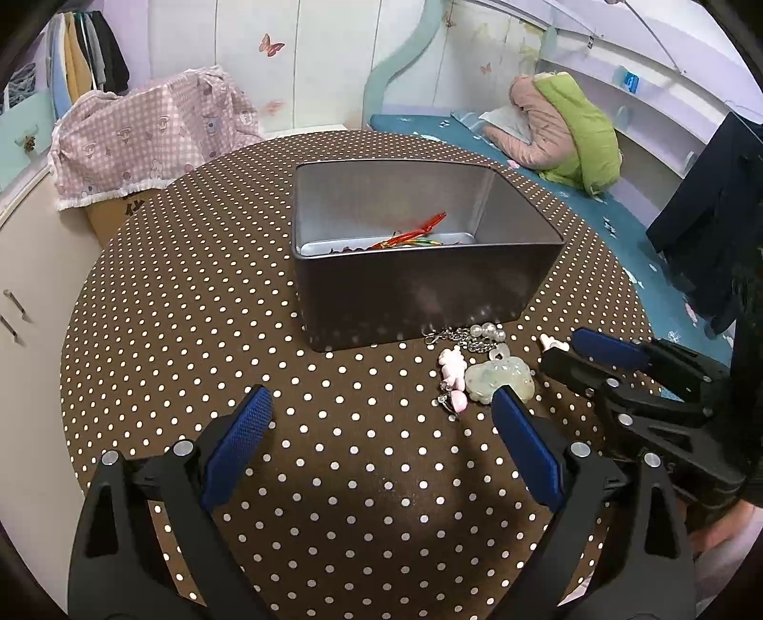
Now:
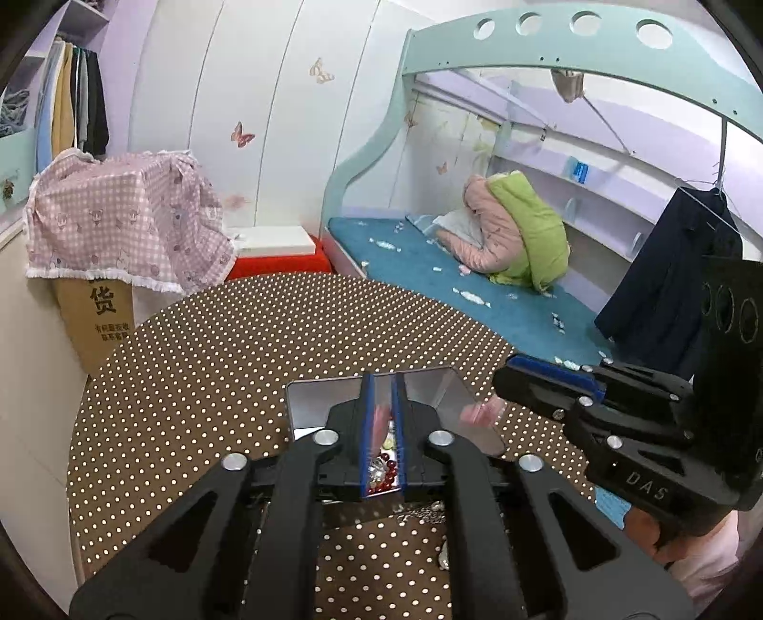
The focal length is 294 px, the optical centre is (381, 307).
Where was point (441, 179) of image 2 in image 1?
[485, 78]
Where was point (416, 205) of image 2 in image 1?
[461, 103]
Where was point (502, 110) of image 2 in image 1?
[545, 16]
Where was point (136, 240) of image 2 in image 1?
[168, 146]
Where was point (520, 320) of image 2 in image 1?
hidden
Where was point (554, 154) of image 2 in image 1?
[602, 62]
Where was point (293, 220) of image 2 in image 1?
[333, 119]
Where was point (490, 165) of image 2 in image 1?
[537, 68]
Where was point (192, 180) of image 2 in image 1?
[223, 89]
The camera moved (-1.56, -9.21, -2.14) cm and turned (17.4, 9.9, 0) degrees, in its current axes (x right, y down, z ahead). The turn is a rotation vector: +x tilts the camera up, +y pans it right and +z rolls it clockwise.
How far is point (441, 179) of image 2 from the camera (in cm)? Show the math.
Same point in image 1: (485, 78)
Lens distortion: too large to triangulate
Depth by eye ≈ 176.1 cm
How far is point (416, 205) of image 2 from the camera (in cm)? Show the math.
Same point in image 1: (461, 103)
Lens distortion: too large to triangulate
Depth by eye ≈ 180.7 cm
